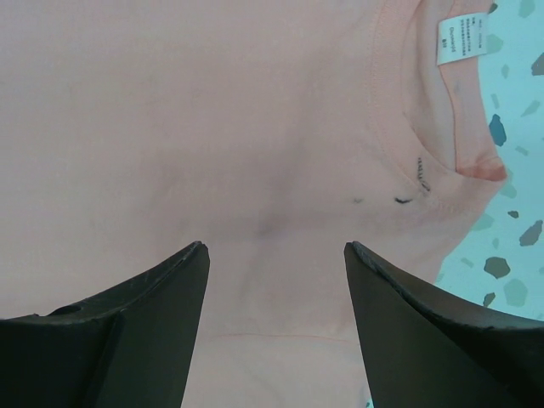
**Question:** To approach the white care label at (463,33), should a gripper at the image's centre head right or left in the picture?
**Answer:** right

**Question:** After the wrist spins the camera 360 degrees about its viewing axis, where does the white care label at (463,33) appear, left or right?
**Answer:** right

